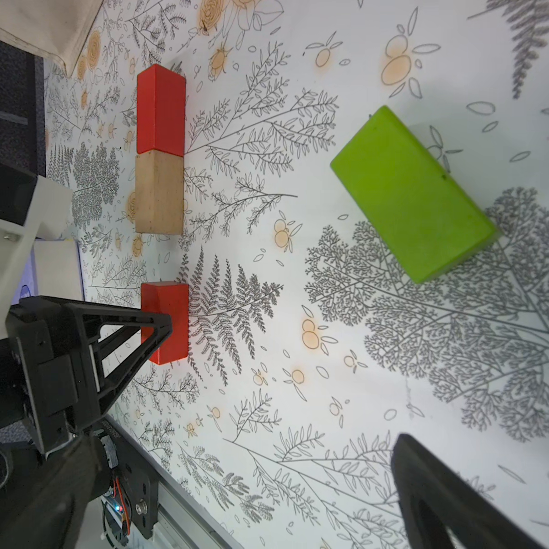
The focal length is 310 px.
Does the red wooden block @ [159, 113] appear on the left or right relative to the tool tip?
left

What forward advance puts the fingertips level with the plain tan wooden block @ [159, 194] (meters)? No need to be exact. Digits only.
0.18

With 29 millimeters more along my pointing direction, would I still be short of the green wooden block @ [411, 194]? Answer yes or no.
yes

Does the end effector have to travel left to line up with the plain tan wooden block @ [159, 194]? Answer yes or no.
yes

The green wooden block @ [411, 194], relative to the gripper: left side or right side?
right

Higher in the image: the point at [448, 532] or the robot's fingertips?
the robot's fingertips

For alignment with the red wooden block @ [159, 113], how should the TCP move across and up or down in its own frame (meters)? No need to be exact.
0.06 to the left / 0.09 up

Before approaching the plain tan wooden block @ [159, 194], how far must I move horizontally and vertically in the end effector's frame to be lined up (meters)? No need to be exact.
0.06 to the left / 0.03 up

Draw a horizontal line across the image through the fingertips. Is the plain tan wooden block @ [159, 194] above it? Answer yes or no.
yes

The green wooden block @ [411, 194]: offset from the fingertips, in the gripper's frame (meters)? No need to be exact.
0.06 to the right / 0.06 up / 0.05 forward

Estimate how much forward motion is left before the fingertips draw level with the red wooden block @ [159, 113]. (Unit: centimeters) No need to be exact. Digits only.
20

